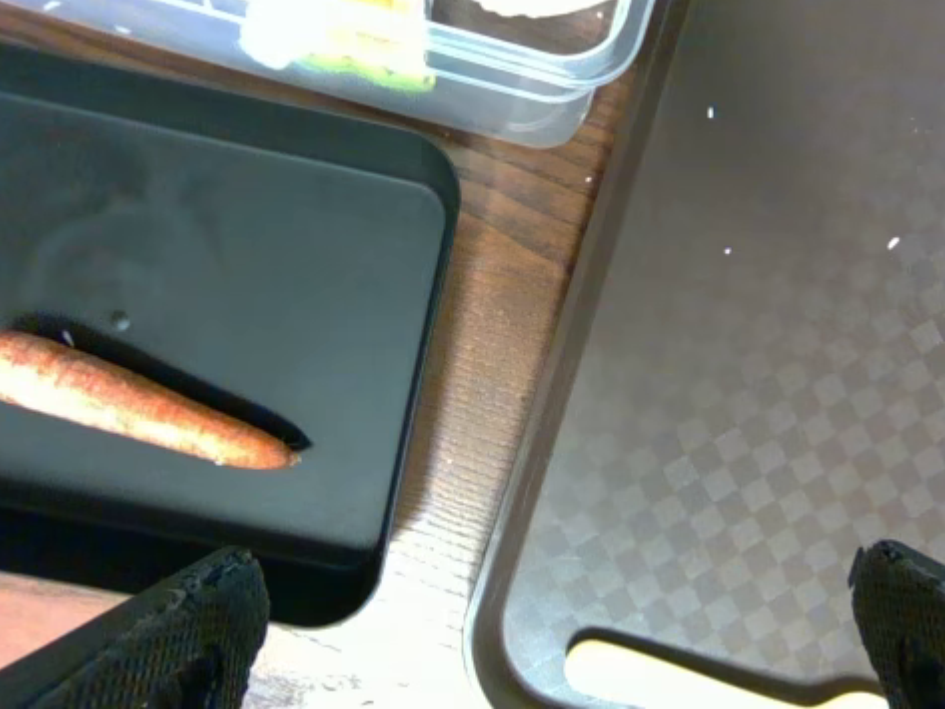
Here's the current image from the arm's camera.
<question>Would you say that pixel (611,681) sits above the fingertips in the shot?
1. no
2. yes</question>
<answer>1</answer>
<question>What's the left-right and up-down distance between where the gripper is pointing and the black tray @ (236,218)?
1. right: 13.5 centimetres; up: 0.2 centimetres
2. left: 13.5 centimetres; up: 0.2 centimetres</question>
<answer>2</answer>
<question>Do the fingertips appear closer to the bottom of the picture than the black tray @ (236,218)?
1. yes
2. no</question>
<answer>1</answer>
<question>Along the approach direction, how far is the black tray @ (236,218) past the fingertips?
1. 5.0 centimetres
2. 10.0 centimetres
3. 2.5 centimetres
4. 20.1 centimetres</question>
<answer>4</answer>
